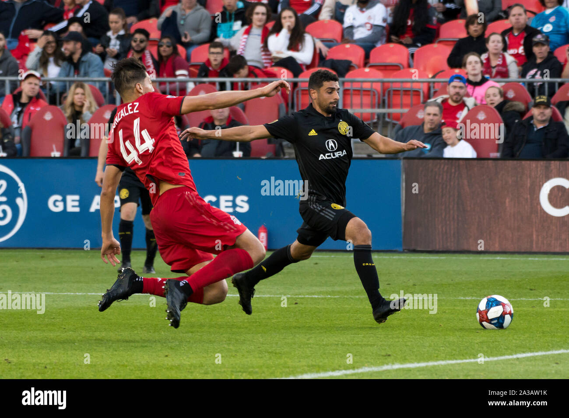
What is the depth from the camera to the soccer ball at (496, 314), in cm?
655.9
